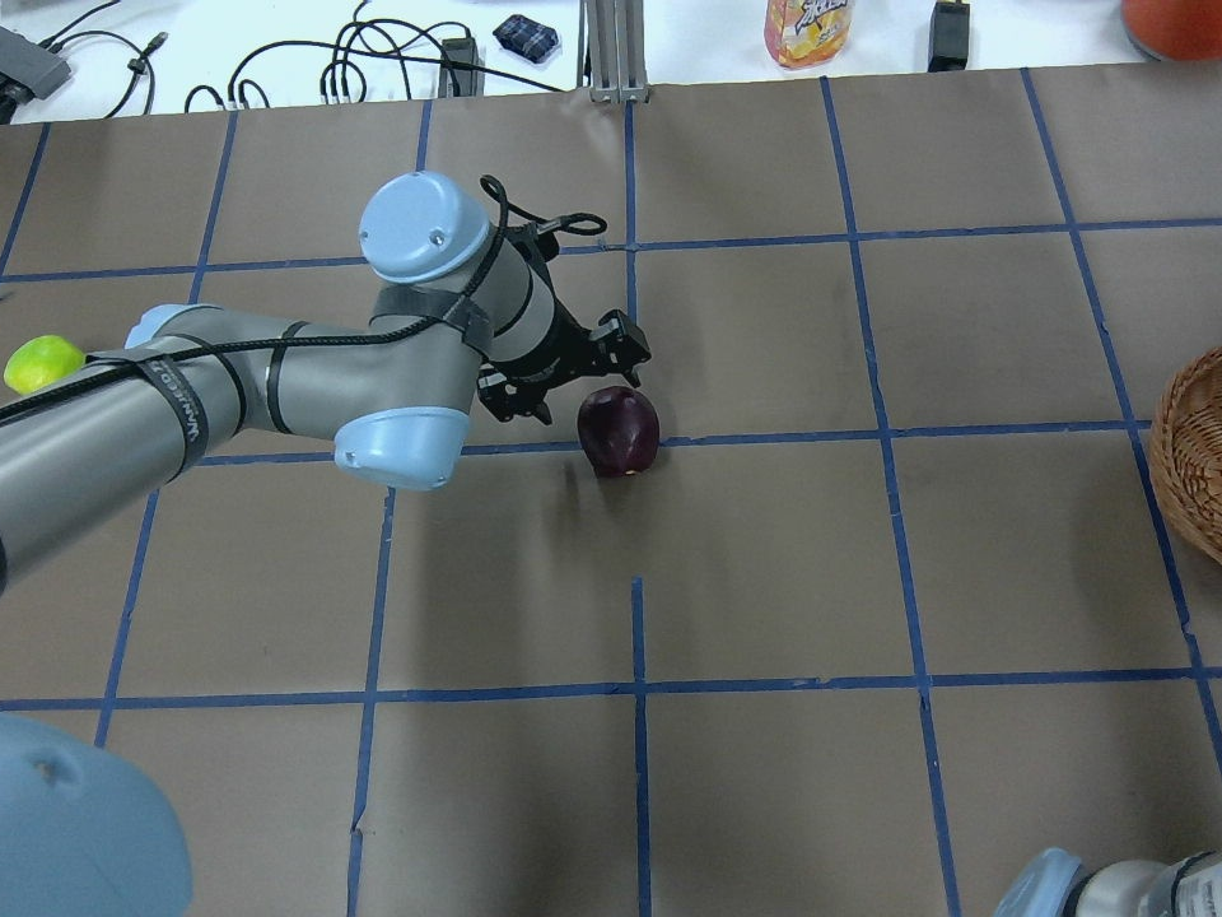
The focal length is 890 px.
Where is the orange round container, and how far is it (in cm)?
(1162, 29), 111.3 cm
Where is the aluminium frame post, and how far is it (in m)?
(618, 70), 1.026 m
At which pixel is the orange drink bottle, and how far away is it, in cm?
(796, 33), 114.8 cm
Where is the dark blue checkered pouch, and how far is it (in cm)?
(522, 36), 121.1 cm
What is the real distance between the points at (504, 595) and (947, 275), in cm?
56.9
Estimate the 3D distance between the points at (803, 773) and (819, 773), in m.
0.01
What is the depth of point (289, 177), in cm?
105.0
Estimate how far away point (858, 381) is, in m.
0.90
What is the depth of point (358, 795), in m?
0.76
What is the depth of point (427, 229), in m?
0.54
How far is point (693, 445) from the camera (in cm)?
88.0
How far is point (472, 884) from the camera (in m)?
0.73
